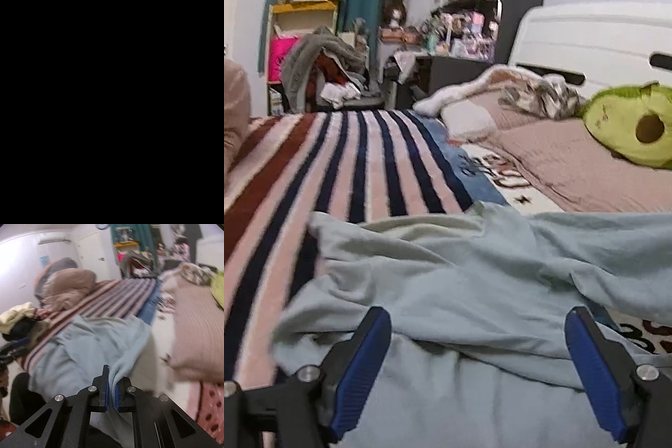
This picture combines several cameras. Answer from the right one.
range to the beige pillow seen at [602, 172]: 23.6 inches
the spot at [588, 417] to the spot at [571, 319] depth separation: 3.9 inches
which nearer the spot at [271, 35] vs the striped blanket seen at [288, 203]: The striped blanket seen at [288, 203]
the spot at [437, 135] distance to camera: 39.8 inches
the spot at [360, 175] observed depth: 26.1 inches
